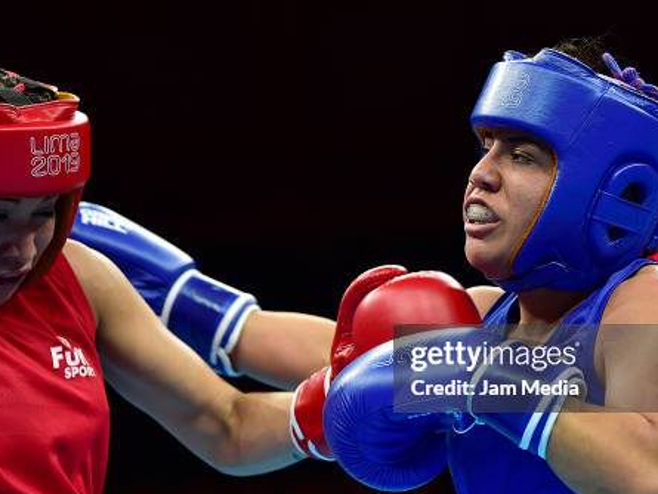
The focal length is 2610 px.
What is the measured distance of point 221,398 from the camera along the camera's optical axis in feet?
16.6

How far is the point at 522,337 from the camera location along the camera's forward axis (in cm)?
417

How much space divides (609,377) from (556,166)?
407 millimetres

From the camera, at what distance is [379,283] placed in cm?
472

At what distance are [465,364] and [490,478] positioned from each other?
0.48 metres

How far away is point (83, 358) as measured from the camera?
445 cm

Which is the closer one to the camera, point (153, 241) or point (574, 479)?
point (574, 479)

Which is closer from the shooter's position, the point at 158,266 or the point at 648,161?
the point at 648,161

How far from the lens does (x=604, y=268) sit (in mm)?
4110

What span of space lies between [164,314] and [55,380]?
1321 mm

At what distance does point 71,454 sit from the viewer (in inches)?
169

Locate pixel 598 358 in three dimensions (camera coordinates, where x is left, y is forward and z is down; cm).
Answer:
(-40, 391, 17)

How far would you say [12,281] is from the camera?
4287mm

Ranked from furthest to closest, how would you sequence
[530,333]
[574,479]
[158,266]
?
[158,266], [530,333], [574,479]

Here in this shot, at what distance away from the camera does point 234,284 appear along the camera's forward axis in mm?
9264

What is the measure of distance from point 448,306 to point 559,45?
1.60ft

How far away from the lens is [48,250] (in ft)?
14.4

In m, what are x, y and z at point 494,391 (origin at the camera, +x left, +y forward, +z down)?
(-0.23, 3.70, 0.20)

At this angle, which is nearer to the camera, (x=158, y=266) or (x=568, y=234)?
(x=568, y=234)

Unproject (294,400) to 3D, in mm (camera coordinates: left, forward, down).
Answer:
(64, 4904, 287)

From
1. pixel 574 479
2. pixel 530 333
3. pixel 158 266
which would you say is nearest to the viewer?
pixel 574 479

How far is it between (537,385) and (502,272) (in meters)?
0.50

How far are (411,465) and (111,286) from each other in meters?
0.82
